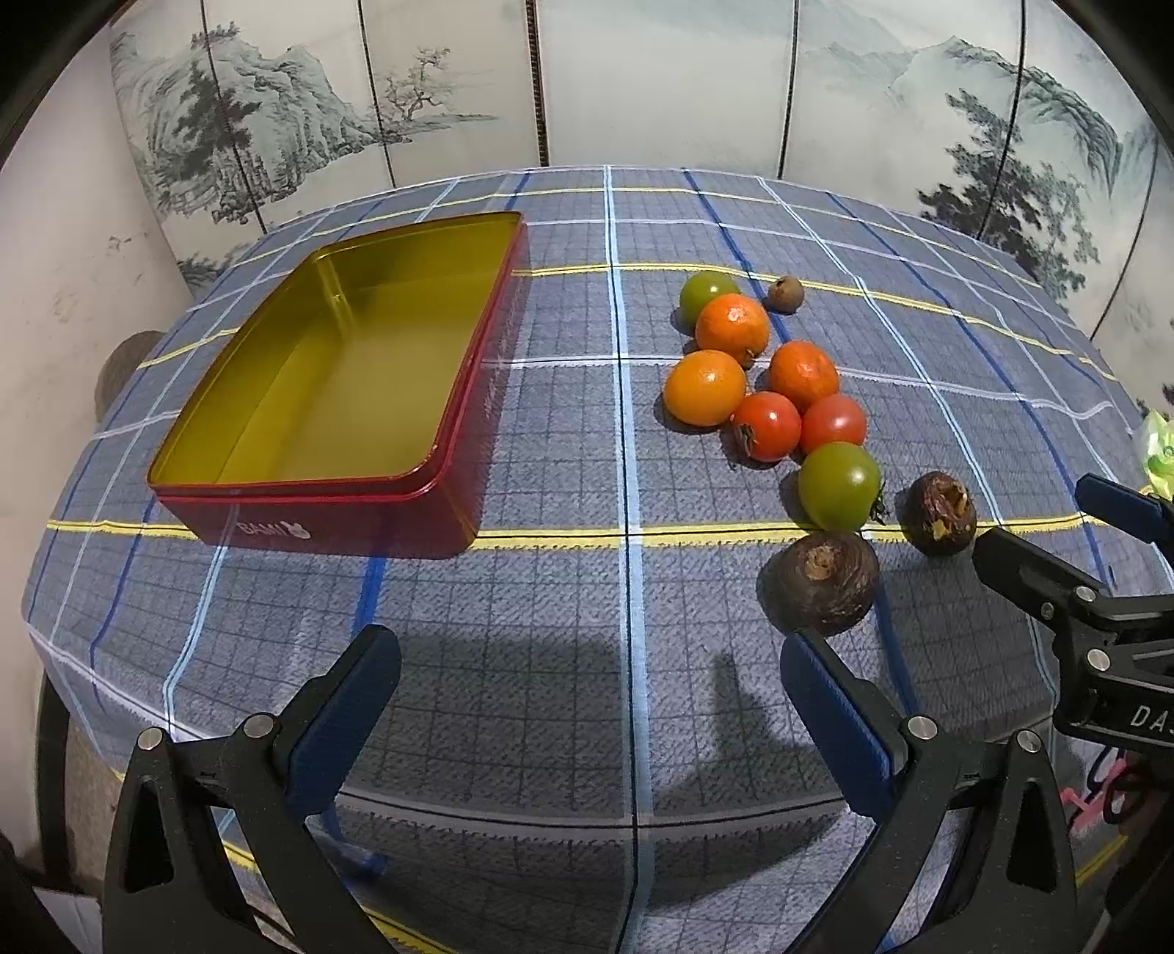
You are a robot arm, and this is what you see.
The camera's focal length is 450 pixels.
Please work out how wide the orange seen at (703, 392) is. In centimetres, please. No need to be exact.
3 centimetres wide.
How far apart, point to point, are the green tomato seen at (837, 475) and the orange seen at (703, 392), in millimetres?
Straight line: 67 millimetres.
